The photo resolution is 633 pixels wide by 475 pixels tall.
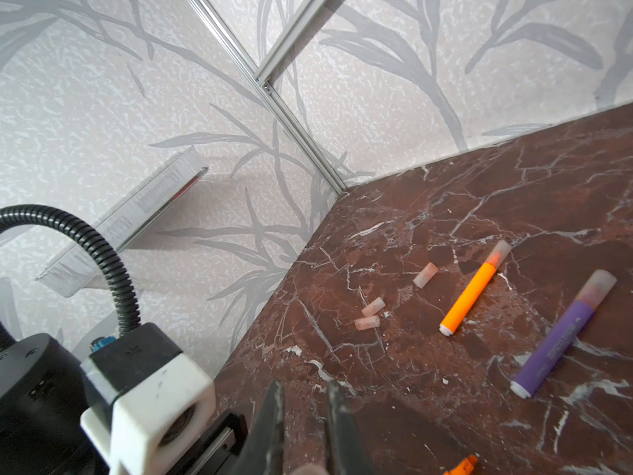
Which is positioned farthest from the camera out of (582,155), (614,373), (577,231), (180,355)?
(582,155)

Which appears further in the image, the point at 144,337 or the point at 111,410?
the point at 144,337

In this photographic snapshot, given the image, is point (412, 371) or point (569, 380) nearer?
point (569, 380)

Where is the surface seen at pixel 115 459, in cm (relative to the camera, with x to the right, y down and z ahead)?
(-7.8, 8.1, 9.9)

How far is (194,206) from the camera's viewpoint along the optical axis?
0.66 metres

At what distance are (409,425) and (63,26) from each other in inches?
35.39

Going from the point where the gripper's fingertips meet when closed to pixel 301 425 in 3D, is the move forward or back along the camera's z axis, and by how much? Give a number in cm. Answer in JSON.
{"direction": "back", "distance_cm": 2.3}

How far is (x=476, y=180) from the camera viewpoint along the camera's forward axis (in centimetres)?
47.9

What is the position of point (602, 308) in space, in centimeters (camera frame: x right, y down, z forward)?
(25.8, 6.0, 25.7)

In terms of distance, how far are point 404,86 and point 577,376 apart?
20.59 inches

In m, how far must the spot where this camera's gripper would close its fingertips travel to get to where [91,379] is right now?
0.08

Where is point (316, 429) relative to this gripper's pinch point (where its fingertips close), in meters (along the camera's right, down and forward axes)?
(0.007, -0.004, -0.025)

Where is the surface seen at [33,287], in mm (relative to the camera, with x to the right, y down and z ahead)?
(-559, 92, 491)

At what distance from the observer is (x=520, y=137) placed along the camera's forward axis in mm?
479

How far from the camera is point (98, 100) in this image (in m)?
0.56

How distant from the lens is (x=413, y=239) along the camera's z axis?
0.49 metres

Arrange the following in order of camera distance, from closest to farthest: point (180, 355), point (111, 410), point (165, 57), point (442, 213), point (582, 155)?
point (111, 410)
point (180, 355)
point (582, 155)
point (442, 213)
point (165, 57)

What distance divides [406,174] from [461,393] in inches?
18.80

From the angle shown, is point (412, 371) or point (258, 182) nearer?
point (412, 371)

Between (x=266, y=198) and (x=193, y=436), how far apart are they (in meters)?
0.69

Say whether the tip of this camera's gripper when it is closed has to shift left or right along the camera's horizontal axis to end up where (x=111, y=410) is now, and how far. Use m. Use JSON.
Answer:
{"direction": "left", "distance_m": 0.068}

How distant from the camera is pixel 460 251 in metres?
0.40

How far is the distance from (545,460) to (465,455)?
0.06 metres

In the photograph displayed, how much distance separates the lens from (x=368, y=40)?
541mm

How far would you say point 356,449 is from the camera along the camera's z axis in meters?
0.06

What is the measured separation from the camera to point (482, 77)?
0.49 meters

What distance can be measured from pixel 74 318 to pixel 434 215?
2.425 ft
